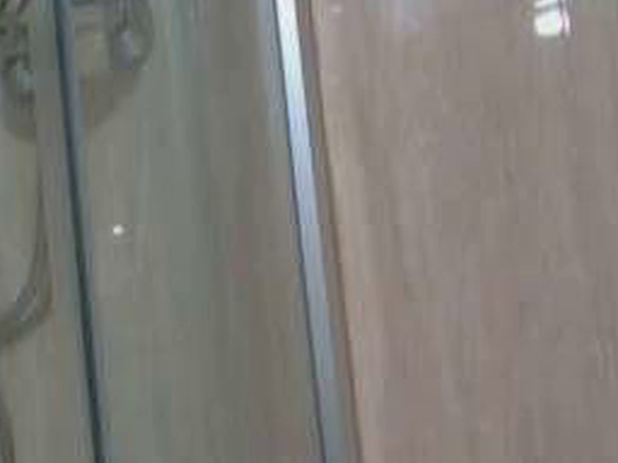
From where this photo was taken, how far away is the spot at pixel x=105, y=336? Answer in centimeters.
53.1 centimeters
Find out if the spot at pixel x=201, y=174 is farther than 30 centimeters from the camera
yes
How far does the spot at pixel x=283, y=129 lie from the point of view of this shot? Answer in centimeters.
89.6 centimeters
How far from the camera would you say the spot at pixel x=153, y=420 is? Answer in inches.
22.8 inches
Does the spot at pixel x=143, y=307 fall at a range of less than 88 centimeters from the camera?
yes
